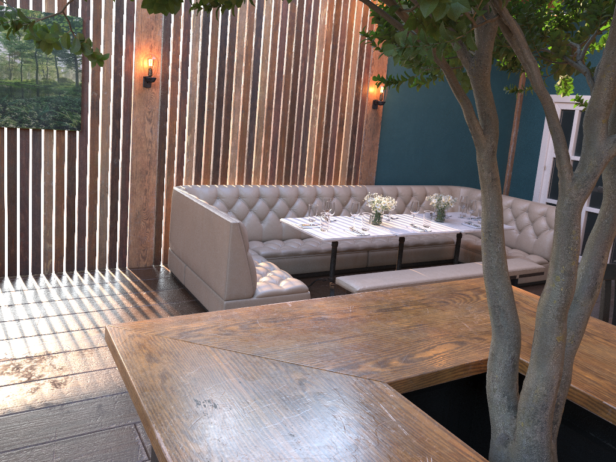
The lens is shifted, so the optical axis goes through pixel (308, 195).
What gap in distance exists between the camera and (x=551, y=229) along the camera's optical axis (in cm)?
603

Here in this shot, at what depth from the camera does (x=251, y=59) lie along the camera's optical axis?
5603 millimetres

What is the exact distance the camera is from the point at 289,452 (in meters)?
1.14

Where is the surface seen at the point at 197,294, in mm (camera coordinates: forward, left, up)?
(4515, 941, -843)

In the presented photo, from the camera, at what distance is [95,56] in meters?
1.29

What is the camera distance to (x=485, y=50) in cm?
131

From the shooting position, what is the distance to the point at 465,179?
300 inches

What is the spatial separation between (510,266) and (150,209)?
358 cm

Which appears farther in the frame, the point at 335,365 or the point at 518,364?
the point at 335,365

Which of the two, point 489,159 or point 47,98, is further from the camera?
point 47,98

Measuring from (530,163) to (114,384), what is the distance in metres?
6.52

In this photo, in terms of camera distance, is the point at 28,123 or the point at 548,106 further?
the point at 28,123

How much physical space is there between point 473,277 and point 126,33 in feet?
12.7

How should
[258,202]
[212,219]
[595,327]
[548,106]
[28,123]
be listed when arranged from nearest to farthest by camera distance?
[548,106], [595,327], [212,219], [28,123], [258,202]

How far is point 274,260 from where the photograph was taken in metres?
5.26

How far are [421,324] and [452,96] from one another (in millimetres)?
5798

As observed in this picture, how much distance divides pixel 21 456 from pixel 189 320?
1.45 m

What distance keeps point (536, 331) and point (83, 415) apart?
252 centimetres

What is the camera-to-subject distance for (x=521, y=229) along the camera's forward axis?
20.8 ft

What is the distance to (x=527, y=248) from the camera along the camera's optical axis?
620 centimetres

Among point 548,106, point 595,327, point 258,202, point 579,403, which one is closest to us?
point 548,106

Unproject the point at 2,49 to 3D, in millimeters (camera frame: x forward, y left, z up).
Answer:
(4411, 2535, 1211)

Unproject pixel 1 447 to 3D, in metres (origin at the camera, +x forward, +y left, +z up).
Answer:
(2.55, 1.47, -1.21)
